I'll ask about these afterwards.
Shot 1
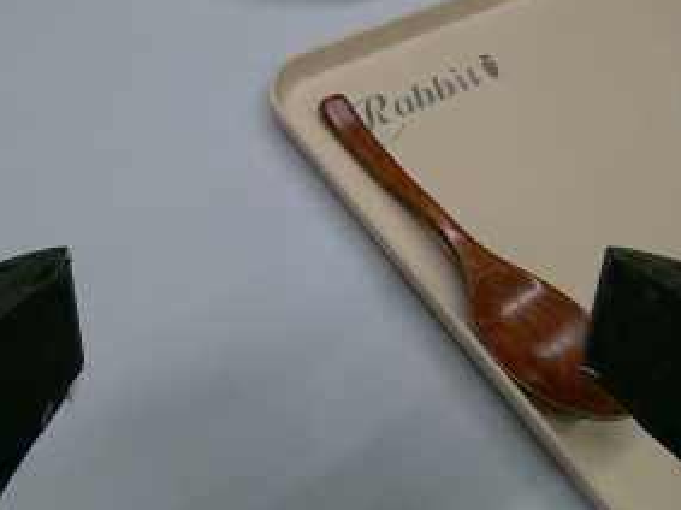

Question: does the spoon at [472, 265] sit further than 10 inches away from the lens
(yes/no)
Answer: no

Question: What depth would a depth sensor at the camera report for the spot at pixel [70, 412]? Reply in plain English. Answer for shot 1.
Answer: Looking through the camera, the spot at pixel [70, 412] is about 6.9 inches away.

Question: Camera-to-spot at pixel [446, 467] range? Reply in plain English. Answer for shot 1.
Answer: Seen from the camera, the spot at pixel [446, 467] lies at a depth of 7.0 inches.

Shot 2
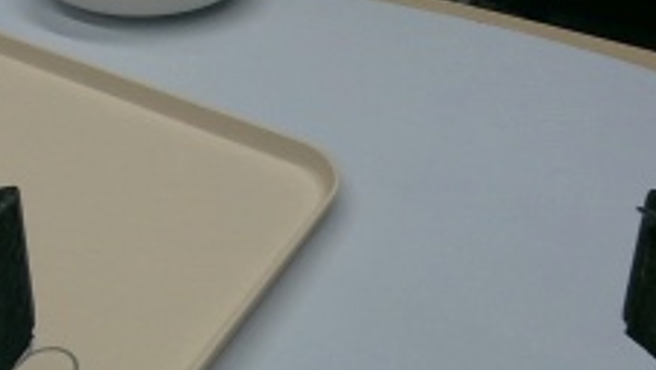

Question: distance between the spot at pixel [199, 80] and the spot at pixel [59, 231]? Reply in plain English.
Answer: The distance of the spot at pixel [199, 80] from the spot at pixel [59, 231] is about 6.1 inches.

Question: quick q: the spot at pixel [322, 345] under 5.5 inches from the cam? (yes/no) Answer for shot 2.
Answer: no

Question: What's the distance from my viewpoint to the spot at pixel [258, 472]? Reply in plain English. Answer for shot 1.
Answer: The depth of the spot at pixel [258, 472] is 6.7 inches.

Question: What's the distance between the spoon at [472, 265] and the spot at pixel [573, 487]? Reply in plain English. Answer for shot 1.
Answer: Going straight from the spoon at [472, 265] to the spot at pixel [573, 487] covers 3.3 inches.

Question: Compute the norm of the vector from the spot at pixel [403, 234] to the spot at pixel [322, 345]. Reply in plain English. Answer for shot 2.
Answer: A string stretched from the spot at pixel [403, 234] to the spot at pixel [322, 345] would measure 3.1 inches.

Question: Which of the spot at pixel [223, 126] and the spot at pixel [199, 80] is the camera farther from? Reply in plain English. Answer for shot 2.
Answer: Of the spot at pixel [223, 126] and the spot at pixel [199, 80], the one sitting further away is the spot at pixel [199, 80].

